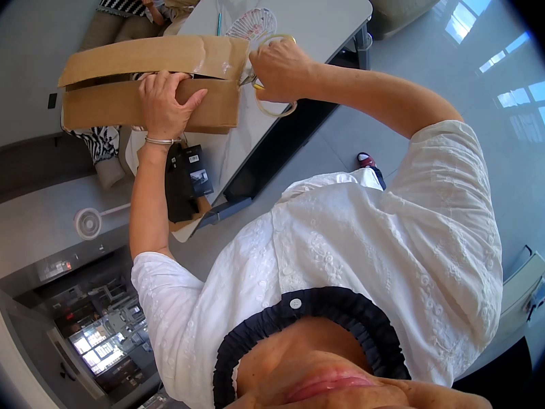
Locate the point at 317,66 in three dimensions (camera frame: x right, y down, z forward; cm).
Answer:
(5.8, -16.7, 21.0)

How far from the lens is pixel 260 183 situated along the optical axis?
1478 mm

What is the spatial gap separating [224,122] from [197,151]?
408 millimetres

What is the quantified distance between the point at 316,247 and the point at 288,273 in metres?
0.039

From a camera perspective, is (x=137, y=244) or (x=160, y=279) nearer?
(x=160, y=279)

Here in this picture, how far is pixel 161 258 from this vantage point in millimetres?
275

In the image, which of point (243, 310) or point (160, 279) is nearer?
point (243, 310)

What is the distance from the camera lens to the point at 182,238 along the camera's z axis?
965 mm

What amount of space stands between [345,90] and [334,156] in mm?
1087

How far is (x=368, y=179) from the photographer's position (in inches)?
14.85

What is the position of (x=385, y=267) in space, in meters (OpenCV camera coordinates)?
(0.090, 0.049, 0.143)

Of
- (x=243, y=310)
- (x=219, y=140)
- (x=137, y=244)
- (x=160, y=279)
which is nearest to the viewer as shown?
(x=243, y=310)

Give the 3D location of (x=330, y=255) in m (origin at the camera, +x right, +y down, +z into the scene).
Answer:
(0.054, 0.046, 0.185)

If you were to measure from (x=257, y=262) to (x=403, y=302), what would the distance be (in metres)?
0.159

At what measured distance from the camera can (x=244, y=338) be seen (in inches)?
6.08

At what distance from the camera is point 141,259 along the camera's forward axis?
0.869ft

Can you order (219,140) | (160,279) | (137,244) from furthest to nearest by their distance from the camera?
1. (219,140)
2. (137,244)
3. (160,279)

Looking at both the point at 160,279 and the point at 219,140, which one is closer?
the point at 160,279

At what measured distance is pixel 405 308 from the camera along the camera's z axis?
0.113m

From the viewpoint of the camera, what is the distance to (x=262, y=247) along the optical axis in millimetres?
251

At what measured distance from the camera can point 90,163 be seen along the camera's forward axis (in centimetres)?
152.3

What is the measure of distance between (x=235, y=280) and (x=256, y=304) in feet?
0.152

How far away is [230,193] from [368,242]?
4.133 feet
